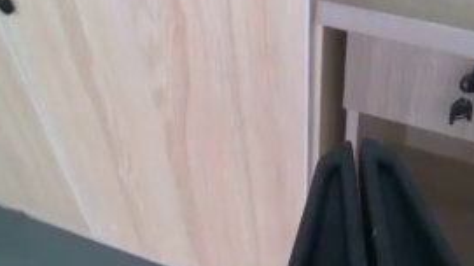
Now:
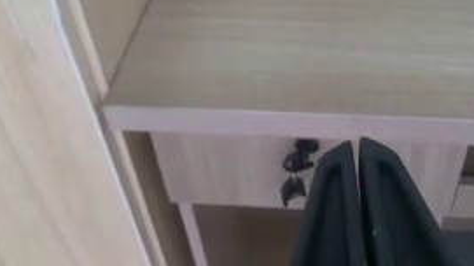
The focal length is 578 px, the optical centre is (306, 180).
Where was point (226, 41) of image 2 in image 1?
out of view
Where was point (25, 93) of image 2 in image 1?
out of view
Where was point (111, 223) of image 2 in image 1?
[288, 115]
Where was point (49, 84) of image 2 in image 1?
out of view
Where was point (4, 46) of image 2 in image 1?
out of view
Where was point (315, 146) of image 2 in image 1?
out of view
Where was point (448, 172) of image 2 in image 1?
out of view
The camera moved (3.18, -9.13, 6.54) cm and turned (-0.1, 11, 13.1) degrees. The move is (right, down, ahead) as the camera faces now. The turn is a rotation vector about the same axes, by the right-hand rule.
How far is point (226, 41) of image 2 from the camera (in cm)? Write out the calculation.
In image 1: out of view, so can't triangulate
Estimated depth ≈ 49.6 cm
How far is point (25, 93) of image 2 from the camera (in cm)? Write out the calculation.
In image 1: out of view, so can't triangulate
Estimated depth ≈ 42.7 cm
